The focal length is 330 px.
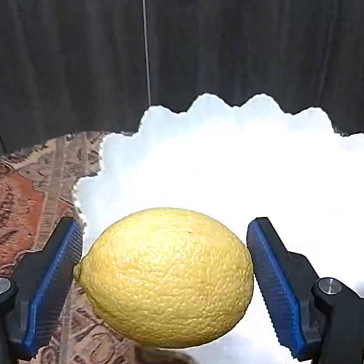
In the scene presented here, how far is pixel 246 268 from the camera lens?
0.10 metres

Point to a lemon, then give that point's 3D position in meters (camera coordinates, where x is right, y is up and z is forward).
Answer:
(165, 278), at (-0.005, -0.028, 0.093)

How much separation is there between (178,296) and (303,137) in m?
0.29

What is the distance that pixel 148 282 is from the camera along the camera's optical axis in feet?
0.30

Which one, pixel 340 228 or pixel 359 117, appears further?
pixel 359 117

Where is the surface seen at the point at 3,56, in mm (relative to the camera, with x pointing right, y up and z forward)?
(-400, 272, 611)

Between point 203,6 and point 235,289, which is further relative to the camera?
point 203,6

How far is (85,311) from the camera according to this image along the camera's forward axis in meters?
0.24

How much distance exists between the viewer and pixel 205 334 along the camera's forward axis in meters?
0.10

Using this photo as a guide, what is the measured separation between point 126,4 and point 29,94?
31.0 cm

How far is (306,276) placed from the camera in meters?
0.08

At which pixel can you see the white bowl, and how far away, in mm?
(221, 160), 349 mm

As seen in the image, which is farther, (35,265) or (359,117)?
(359,117)

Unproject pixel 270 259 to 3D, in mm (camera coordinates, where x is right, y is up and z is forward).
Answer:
(26, -23, 92)

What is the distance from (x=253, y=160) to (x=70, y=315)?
239 mm

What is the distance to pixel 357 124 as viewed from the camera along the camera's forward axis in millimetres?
643

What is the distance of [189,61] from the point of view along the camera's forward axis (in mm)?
689

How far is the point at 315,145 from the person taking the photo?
32.6 cm

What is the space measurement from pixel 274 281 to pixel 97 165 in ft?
1.01
